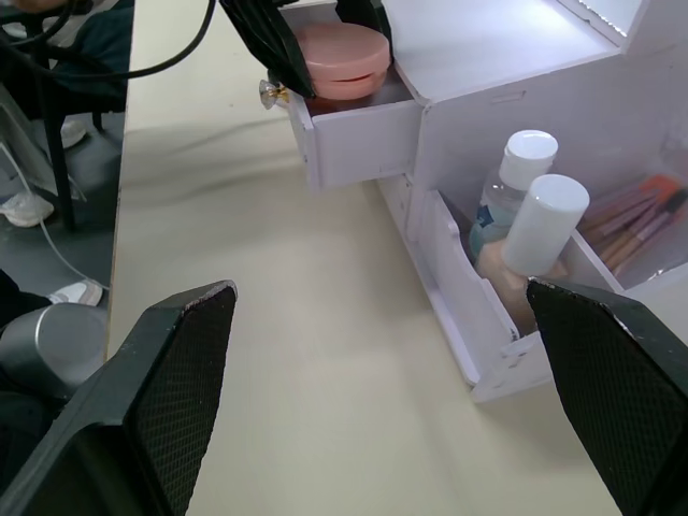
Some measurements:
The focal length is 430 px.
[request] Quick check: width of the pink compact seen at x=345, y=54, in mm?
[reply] 44 mm.
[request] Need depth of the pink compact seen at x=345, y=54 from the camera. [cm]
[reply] 22.4 cm.
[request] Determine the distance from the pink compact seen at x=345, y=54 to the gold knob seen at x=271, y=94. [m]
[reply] 0.069 m.
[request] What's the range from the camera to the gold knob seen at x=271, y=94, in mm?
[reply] 273 mm.
